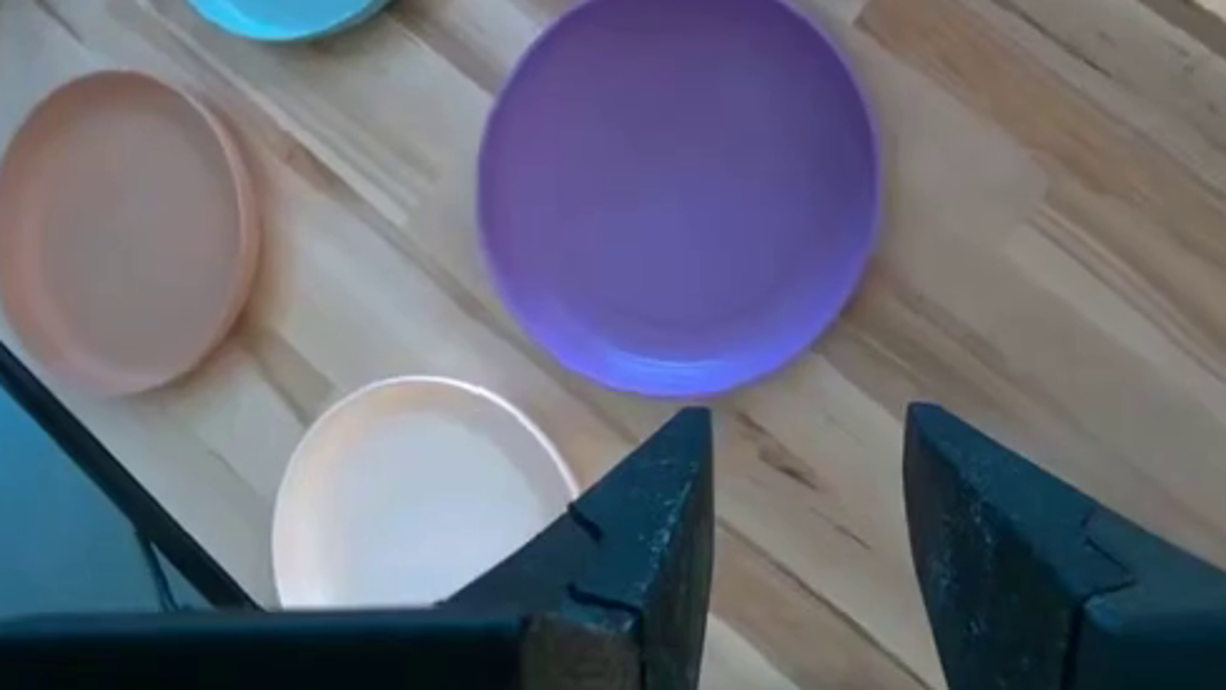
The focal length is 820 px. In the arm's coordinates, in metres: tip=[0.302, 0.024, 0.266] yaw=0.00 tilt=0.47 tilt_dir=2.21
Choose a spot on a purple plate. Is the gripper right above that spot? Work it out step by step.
Purple plate: pixel (683, 154)
Going straight down, the gripper lands at: (931, 350)
Offset right in the picture ~ -0.119 m
Offset up in the picture ~ 0.095 m
Picture right, in the arm's axes = (cos(yaw), sin(yaw)) = (cos(0.00), sin(0.00)) = (1.000, 0.000)
Picture up, in the arm's axes = (-sin(yaw), cos(yaw)) = (0.000, 1.000)
Move = offset right * picture right + offset up * picture up = -0.119 * (1.000, 0.000) + 0.095 * (0.000, 1.000) = (-0.119, 0.095) m
Goal = tip + move = (0.302, 0.024) + (-0.119, 0.095) = (0.183, 0.119) m
Length of the move = sqrt((-0.119)**2 + 0.095**2) = 0.152 m
Lined up (within 0.02 m)? 0.152 >= 0.02, so no
